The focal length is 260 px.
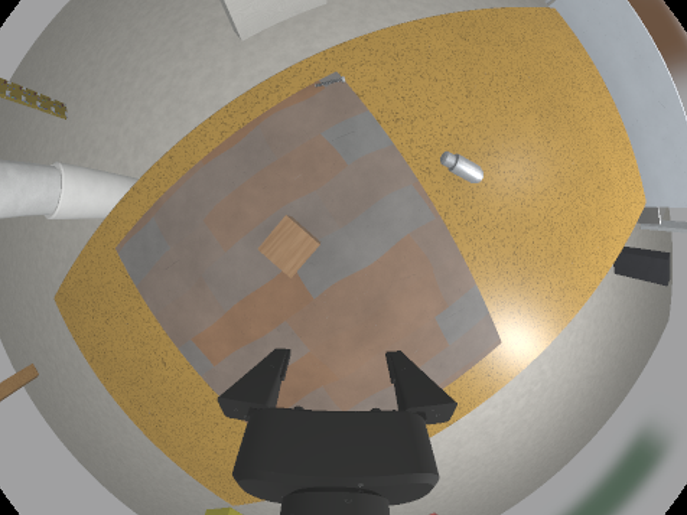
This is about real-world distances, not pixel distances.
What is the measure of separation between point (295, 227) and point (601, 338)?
2.872 m

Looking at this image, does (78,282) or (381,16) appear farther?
(381,16)

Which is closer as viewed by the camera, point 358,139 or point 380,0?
point 358,139

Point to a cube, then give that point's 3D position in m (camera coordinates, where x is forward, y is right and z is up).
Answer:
(289, 245), at (0.215, -0.046, 0.010)

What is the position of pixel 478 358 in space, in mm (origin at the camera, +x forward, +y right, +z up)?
(289, 179, -133)

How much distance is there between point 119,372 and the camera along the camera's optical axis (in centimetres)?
25.6

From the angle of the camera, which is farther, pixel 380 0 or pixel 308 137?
pixel 380 0

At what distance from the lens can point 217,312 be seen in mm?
256

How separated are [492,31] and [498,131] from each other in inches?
7.62

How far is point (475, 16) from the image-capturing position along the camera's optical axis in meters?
0.230

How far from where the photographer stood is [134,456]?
4.116ft

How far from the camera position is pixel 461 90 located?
0.246m

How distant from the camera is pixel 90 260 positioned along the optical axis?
234 mm

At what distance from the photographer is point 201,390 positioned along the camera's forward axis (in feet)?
0.877

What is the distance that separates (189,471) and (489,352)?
21.16 inches

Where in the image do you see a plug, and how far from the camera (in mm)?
[462,166], 236 mm

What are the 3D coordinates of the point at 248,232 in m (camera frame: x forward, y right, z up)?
(0.249, -0.096, 0.025)

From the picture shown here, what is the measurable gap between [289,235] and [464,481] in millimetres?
2668

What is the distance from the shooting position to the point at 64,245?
3.339 feet
